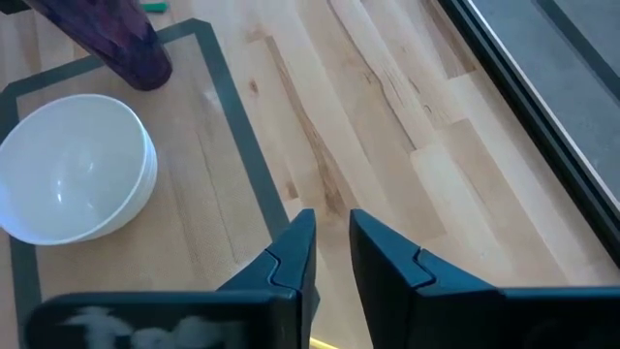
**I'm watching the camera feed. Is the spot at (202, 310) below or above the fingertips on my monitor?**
Below.

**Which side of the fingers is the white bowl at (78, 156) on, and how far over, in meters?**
Left by 0.263 meters.

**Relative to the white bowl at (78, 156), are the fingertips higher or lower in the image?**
Lower.

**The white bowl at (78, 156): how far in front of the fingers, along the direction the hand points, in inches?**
9.1 inches.

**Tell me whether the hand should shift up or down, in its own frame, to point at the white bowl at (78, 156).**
Down.

